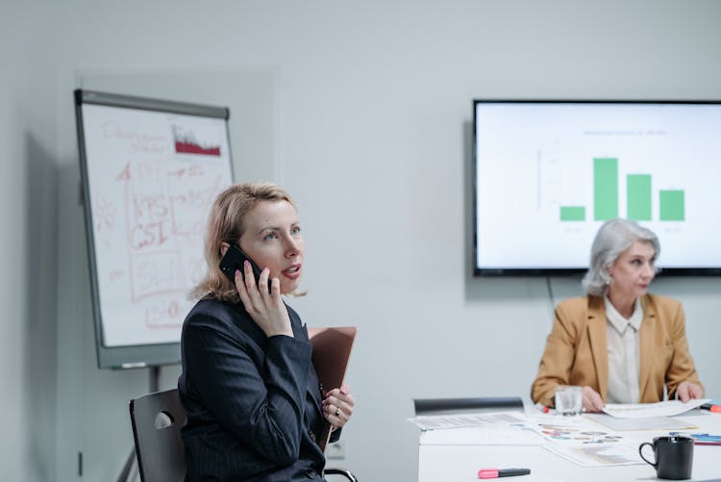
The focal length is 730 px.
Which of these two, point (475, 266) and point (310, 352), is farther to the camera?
point (475, 266)

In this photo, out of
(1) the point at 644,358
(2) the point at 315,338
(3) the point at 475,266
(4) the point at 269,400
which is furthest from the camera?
(3) the point at 475,266

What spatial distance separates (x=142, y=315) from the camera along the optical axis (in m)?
3.03

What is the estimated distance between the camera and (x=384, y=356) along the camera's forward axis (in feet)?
11.3

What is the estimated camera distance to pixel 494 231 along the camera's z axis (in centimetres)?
343

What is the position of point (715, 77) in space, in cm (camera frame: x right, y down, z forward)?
(173, -79, 357)

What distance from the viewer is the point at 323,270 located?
11.3 ft

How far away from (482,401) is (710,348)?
1.70 meters

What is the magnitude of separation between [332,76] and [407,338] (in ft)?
4.23

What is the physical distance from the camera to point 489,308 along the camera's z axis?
3.49m

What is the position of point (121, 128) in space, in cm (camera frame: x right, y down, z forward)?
(-101, -48, 310)

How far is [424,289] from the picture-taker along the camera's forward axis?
3469 millimetres

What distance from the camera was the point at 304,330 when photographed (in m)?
1.86

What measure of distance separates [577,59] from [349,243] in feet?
4.63

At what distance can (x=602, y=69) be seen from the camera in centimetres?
354

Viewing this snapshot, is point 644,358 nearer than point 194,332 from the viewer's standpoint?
No

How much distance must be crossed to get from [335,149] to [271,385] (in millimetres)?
1990

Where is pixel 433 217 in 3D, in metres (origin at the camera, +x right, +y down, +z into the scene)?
(0.34, -0.11, 3.48)

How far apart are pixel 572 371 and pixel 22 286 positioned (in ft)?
7.25

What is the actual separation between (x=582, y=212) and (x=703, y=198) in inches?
22.7

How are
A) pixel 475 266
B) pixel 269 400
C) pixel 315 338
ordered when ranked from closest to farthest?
pixel 269 400, pixel 315 338, pixel 475 266

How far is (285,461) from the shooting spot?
1610mm
